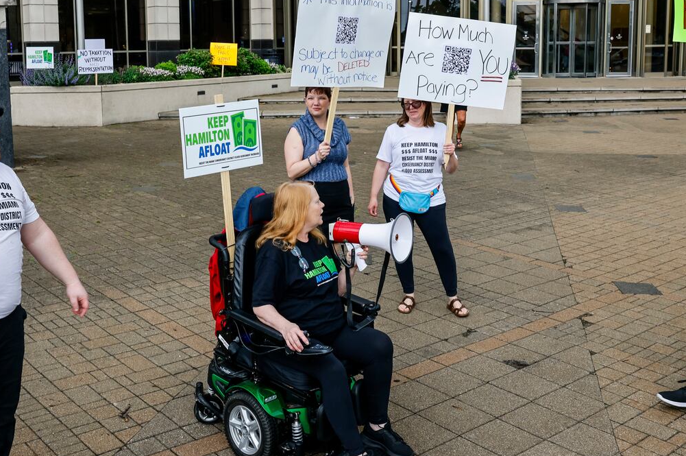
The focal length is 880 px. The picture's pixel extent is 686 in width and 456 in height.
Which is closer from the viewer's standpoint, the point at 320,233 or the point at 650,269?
the point at 320,233

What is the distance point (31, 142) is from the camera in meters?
17.4

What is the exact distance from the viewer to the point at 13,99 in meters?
19.6

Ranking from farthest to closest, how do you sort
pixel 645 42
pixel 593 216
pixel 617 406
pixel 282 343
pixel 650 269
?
1. pixel 645 42
2. pixel 593 216
3. pixel 650 269
4. pixel 617 406
5. pixel 282 343

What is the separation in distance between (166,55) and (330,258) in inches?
1207

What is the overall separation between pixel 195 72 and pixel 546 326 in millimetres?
18791

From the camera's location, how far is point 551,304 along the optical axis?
24.1 ft

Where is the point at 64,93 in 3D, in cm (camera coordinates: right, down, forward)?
(-628, -303, 1980)

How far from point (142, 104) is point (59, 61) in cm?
967

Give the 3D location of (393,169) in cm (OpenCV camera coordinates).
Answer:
(41, -47, 704)

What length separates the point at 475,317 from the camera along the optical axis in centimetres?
701

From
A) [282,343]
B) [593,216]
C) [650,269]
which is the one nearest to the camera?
[282,343]

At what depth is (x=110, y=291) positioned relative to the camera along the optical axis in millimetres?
7618

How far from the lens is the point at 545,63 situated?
3235cm

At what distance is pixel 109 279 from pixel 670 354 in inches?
188

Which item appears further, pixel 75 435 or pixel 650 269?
pixel 650 269

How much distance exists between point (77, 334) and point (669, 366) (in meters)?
4.23

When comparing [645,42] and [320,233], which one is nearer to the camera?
[320,233]

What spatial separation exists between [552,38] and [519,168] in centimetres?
1915

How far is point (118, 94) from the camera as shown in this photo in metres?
20.4

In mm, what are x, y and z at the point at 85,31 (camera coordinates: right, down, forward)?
(-9458, -7222, 32123)

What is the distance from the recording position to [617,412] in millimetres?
5316

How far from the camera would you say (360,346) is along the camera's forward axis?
14.8ft
